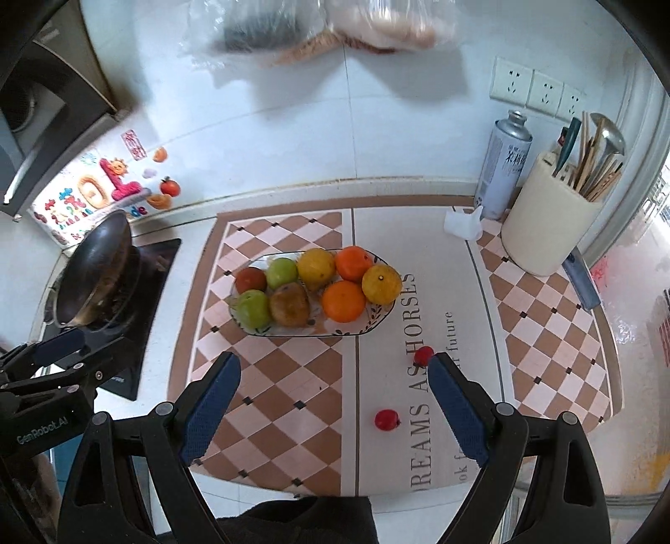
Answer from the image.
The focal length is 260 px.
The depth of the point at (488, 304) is 384 mm.
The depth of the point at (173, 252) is 538 mm.
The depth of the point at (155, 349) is 414 mm.
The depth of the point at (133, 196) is 506 mm.
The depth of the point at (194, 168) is 470 mm.
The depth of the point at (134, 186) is 479 mm.
